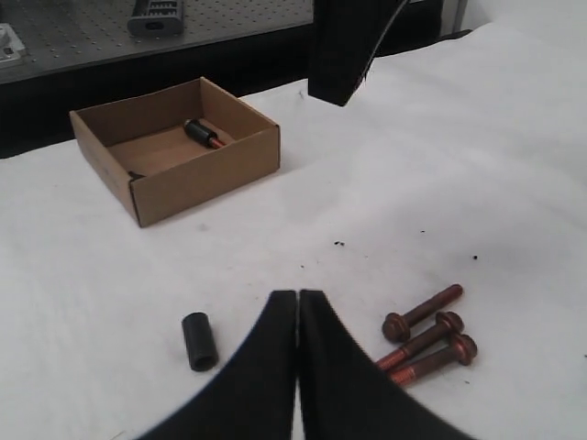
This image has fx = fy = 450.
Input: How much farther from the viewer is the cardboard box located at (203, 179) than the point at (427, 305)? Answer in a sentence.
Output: That's about 8.7 centimetres.
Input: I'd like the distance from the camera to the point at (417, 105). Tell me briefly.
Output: 57.2 centimetres or so.
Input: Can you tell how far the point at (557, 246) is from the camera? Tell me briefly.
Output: 37.3 centimetres from the camera.
